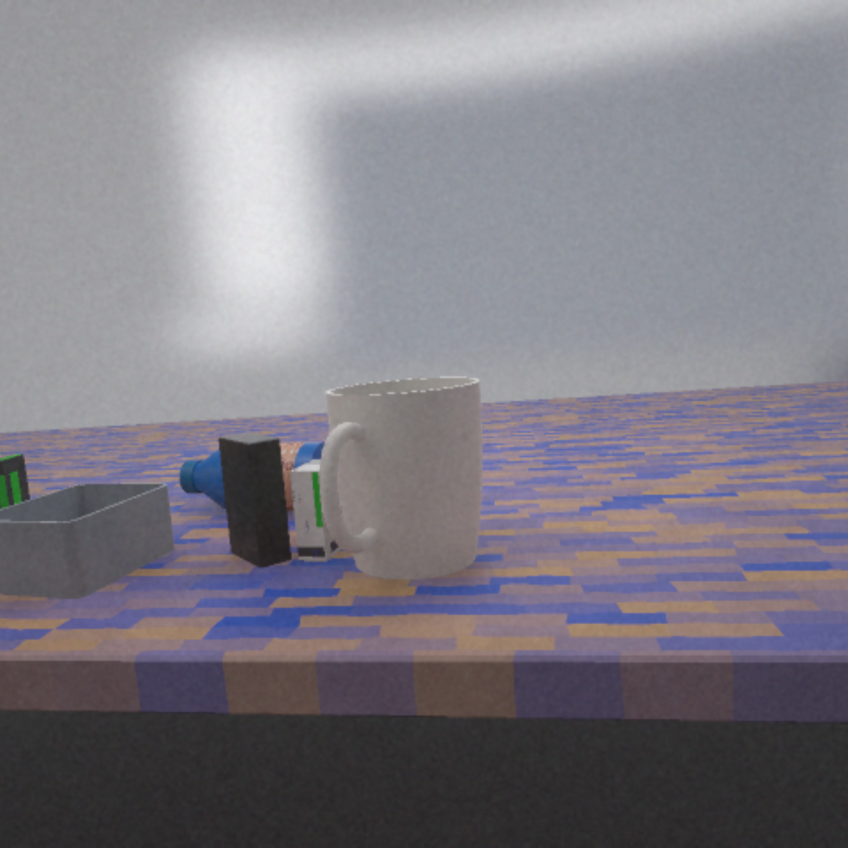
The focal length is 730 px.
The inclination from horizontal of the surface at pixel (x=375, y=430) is 89 degrees.
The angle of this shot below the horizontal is 8 degrees.
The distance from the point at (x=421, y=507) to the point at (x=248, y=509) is 12.3 centimetres.
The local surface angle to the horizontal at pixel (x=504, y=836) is 0 degrees.
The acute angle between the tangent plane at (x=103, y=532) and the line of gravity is 0 degrees.
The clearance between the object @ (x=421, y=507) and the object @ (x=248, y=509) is 3.6 centimetres.
